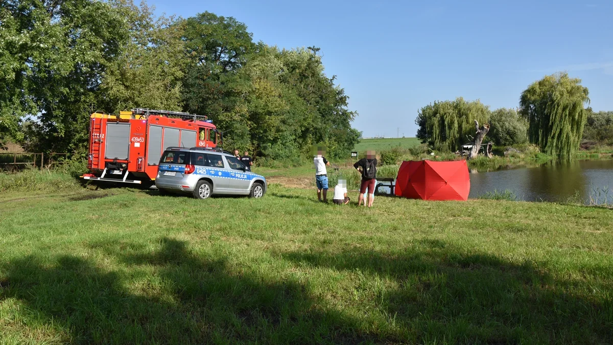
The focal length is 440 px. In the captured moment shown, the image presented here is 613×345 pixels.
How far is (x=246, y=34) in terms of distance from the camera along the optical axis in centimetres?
3788

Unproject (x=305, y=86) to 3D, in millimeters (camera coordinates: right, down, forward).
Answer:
(-84, -9516, 48094)

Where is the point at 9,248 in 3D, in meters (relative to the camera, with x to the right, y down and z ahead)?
(-4.19, 1.07, 6.16)

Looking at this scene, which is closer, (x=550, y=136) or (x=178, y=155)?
(x=178, y=155)

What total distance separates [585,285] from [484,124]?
5323 centimetres

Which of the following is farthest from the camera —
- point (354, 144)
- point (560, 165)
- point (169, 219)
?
point (354, 144)

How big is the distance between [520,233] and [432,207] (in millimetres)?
4272

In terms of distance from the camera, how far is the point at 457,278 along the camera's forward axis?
4785mm

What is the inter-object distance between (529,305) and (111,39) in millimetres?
21288

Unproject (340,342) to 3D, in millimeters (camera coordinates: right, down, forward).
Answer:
(265, 1329, 3408)

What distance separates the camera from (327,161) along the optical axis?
1230 cm

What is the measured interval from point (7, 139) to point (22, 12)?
5.20m

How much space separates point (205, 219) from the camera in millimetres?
9203

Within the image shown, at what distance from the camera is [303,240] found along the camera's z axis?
703 cm

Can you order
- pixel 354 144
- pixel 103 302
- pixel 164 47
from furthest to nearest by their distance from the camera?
pixel 354 144 > pixel 164 47 > pixel 103 302

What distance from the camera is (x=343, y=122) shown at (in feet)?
171

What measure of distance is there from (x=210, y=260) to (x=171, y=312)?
5.74 feet

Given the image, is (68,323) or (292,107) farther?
(292,107)

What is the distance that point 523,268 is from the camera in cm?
527

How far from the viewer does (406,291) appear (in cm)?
440

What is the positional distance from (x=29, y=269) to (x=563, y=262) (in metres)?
6.35

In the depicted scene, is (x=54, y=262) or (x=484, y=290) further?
(x=54, y=262)

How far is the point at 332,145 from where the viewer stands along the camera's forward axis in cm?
4944
